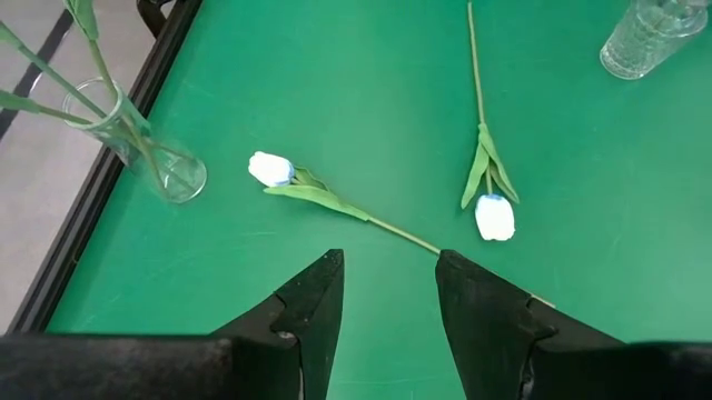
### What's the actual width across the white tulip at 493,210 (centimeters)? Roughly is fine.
4

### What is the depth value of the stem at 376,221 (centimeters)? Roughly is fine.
39

